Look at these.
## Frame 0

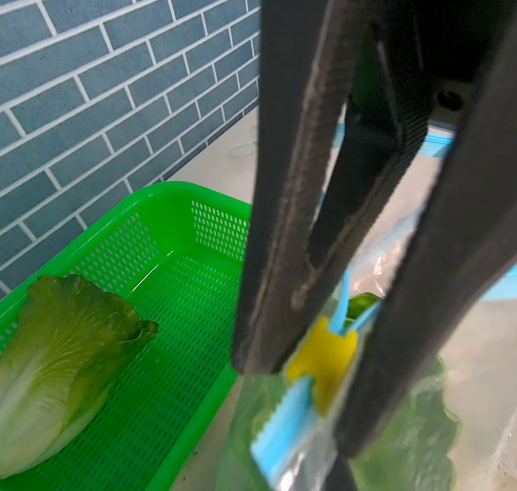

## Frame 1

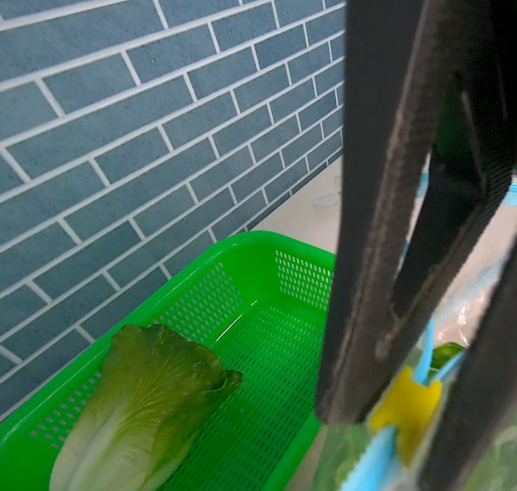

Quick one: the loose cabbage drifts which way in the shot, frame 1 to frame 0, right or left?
Left

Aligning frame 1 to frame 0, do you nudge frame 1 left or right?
Left

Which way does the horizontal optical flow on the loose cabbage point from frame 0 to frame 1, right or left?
Right

